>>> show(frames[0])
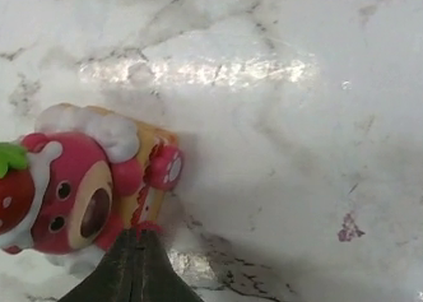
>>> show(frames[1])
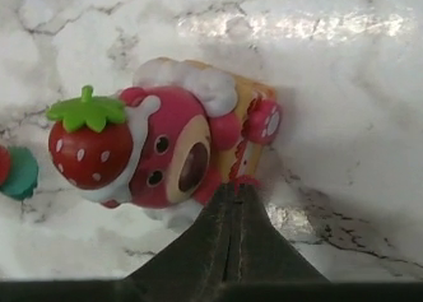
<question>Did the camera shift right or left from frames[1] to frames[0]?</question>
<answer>Right.</answer>
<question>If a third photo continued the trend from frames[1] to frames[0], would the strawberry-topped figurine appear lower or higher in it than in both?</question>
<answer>Lower.</answer>
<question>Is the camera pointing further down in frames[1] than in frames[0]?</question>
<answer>Yes.</answer>
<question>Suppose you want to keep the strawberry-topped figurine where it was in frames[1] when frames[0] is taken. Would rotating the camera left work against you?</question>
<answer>No.</answer>
